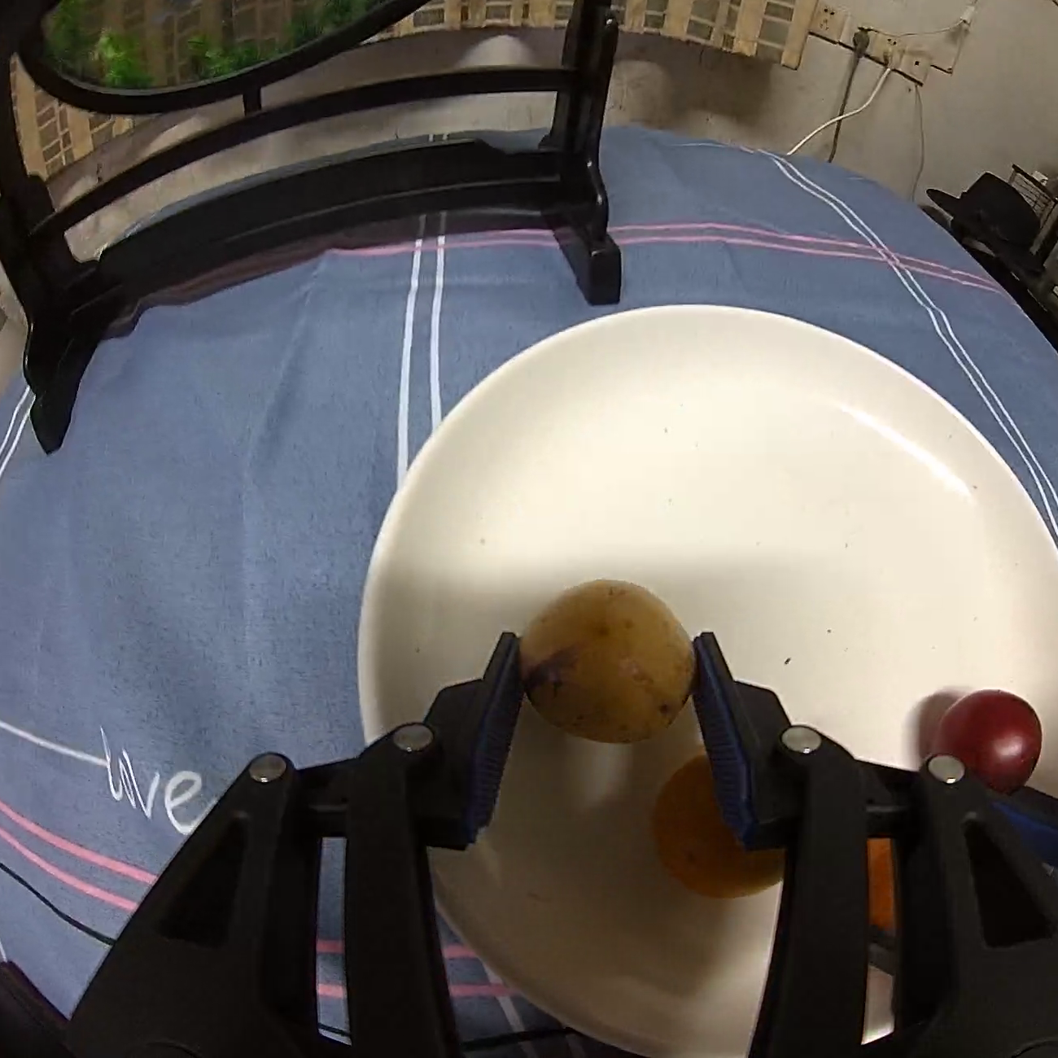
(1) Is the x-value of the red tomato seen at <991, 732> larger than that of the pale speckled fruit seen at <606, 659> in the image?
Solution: Yes.
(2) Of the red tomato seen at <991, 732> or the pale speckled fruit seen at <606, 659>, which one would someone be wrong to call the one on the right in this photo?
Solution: The pale speckled fruit.
